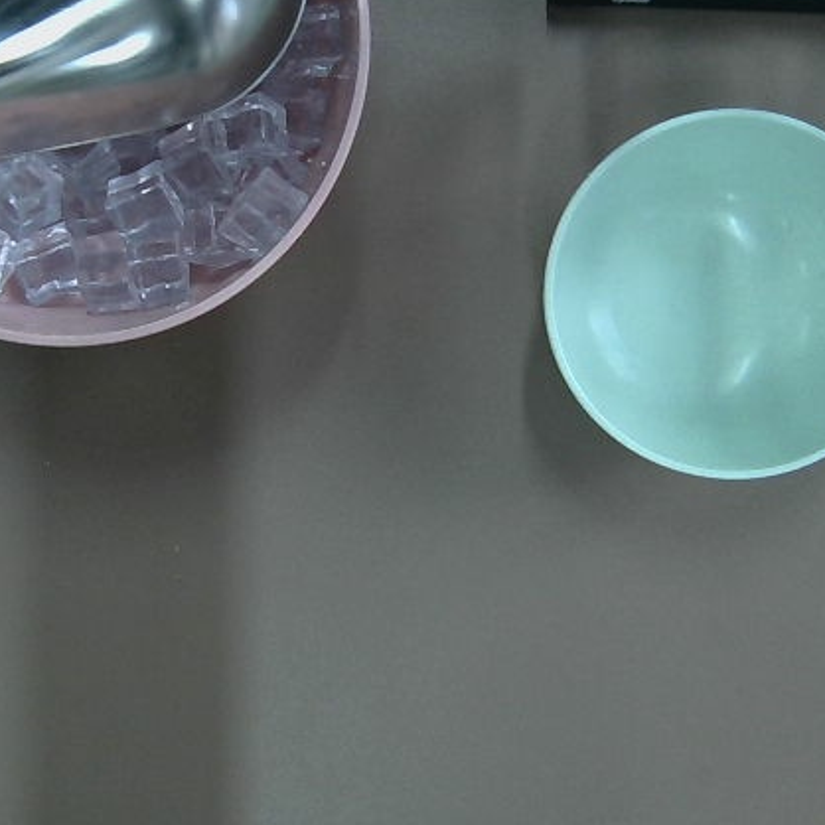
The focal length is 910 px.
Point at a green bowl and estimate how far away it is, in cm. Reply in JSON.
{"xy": [735, 275], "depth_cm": 38.3}
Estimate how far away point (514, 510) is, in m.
0.392
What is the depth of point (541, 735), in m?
0.389
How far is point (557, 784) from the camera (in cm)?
38.9
